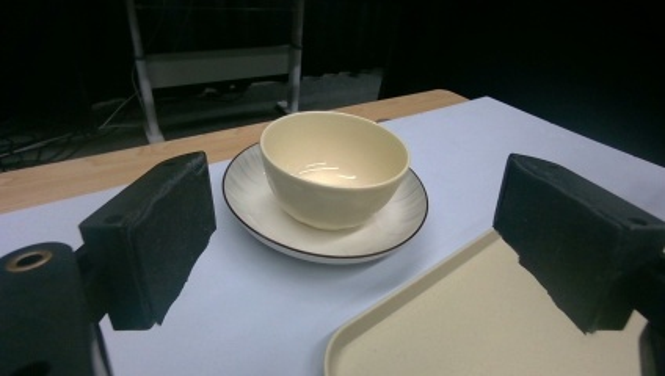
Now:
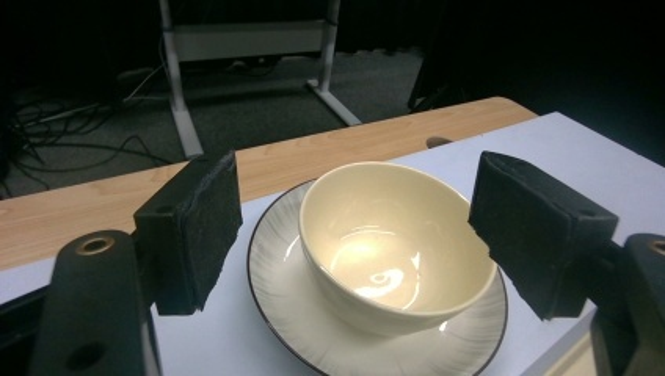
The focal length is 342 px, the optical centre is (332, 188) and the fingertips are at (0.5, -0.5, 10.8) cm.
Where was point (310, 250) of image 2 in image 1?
[275, 164]
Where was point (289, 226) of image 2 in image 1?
[255, 169]
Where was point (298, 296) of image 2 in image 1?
[266, 215]
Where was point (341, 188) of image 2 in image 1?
[297, 130]
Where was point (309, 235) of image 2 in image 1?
[272, 157]
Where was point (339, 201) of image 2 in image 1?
[296, 140]
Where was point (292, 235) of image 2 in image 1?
[258, 177]
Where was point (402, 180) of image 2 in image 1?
[348, 126]
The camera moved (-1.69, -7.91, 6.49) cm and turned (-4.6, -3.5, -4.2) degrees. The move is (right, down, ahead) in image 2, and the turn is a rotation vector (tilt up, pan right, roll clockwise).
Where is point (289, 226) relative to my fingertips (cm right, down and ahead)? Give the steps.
Same point in image 1: (255, 169)
Lens distortion: small
With the camera's turn undone = (255, 169) rotated by (4.6, 3.5, 4.2) degrees = (279, 137)
Disparity in y = 137 - 226 = -89 px
Pixels from centre = 137 - 188 = -51 px
Depth = (focal length · move down - pixels from centre · move ahead) / disparity = (342 · (-7.91) - (-51) · 6.49) / (-89) = (-2705.22 - (-330.99)) / (-89) = -2374.23 / (-89) = 26.7 cm
Right of the camera = (x - centre x) · depth / focal length = (289 - 332) · 26.7 / 342 = -3.4 cm
Down from the camera = (y - centre y) · depth / focal length = (226 - 188) · 26.7 / 342 = 3.0 cm
From the fingertips = (right, down, depth) - fingertips = (-3.4, 3.0, 26.7) - (0.5, -0.5, 10.8) = (-3.9, 3.5, 15.9) cm
Between the fingers? no
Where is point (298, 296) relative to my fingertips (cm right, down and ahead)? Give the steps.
Same point in image 1: (266, 215)
Lens distortion: small
With the camera's turn undone = (266, 215) rotated by (4.6, 3.5, 4.2) degrees = (287, 183)
Disparity in y = 183 - 296 = -113 px
Pixels from centre = 183 - 188 = -5 px
Depth = (focal length · move down - pixels from centre · move ahead) / disparity = (342 · (-7.91) - (-5) · 6.49) / (-113) = (-2705.22 - (-32.45)) / (-113) = -2672.77 / (-113) = 23.7 cm
Right of the camera = (x - centre x) · depth / focal length = (298 - 332) · 23.7 / 342 = -2.4 cm
Down from the camera = (y - centre y) · depth / focal length = (296 - 188) · 23.7 / 342 = 7.5 cm
From the fingertips = (right, down, depth) - fingertips = (-2.4, 7.5, 23.7) - (0.5, -0.5, 10.8) = (-2.9, 8.0, 12.9) cm
Between the fingers? no
